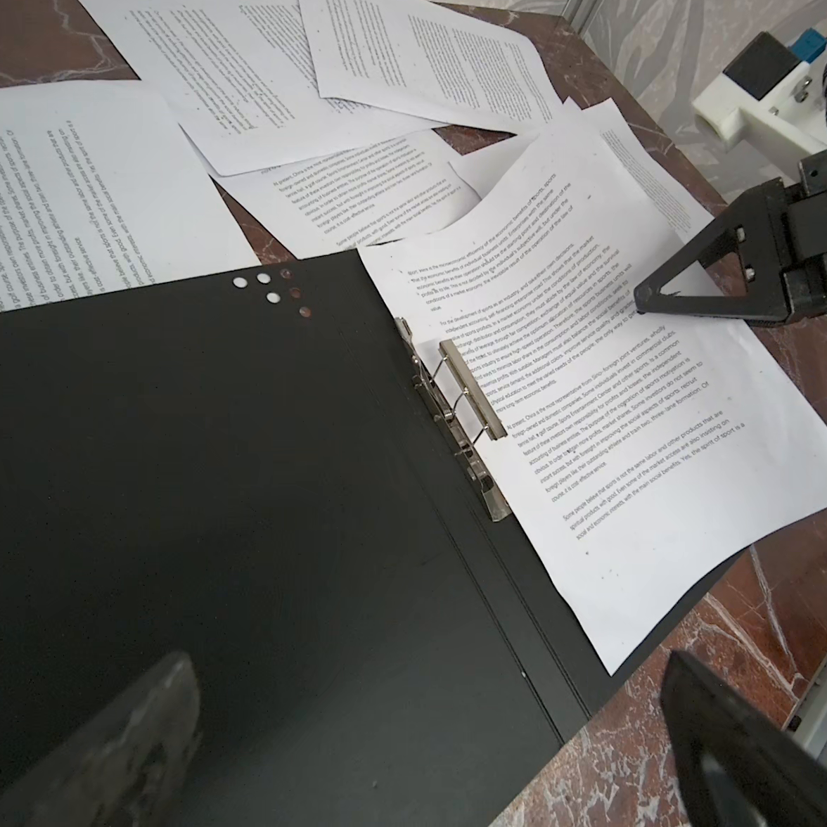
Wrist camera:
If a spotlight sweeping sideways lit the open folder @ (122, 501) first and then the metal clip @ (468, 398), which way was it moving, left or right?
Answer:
right
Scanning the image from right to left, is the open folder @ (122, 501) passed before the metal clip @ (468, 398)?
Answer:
no
